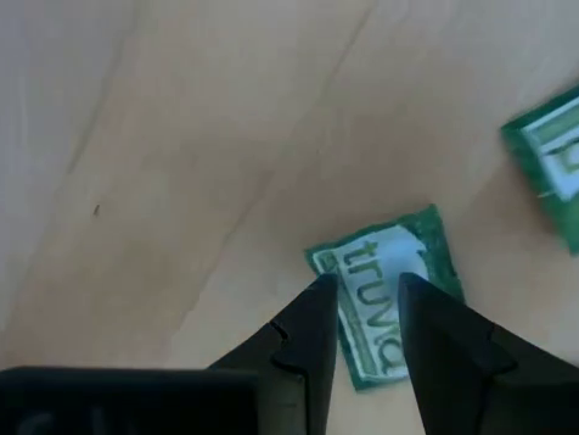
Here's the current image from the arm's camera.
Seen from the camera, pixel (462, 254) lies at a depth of four inches.
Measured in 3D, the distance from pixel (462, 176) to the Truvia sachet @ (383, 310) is two inches.
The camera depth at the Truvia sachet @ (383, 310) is five inches.
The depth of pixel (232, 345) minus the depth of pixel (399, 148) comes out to one inch.
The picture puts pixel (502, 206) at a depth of four inches.
